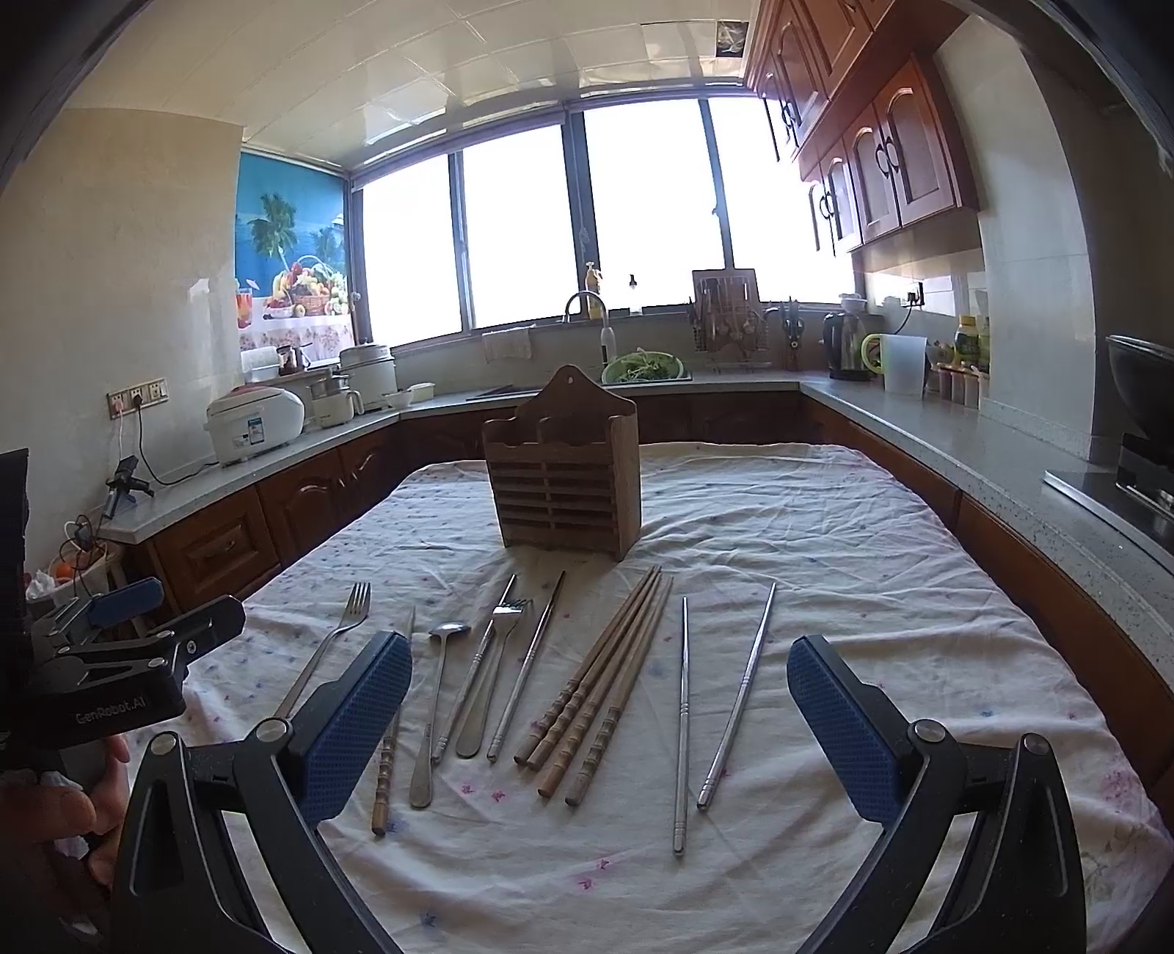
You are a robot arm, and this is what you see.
**Question:** How far off is the wooden holder from whoever took this picture (cm)?
**Answer:** Somewhere near 43.4cm.

**Question:** Edge to edge, how wide is the wooden holder (cm)?
**Answer:** About 15.9cm across.

